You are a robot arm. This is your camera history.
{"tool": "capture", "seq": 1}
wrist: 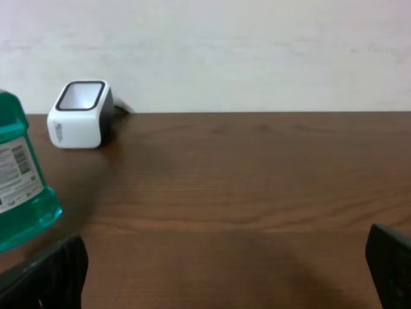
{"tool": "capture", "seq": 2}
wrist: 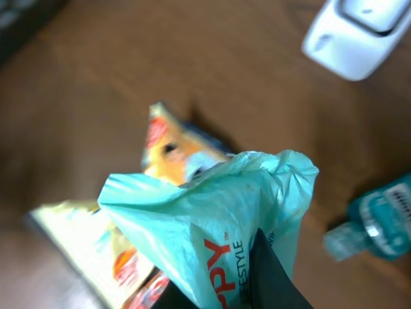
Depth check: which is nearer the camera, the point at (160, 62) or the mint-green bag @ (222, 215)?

the mint-green bag @ (222, 215)

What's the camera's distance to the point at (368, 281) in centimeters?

30.7 cm

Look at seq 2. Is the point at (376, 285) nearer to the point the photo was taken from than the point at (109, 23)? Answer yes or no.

yes

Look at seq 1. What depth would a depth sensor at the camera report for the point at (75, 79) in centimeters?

58.5 cm

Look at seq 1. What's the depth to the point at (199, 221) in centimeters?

33.0 cm

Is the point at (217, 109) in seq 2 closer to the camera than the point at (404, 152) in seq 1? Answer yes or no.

yes

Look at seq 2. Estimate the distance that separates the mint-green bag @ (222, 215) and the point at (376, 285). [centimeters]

32.8 cm

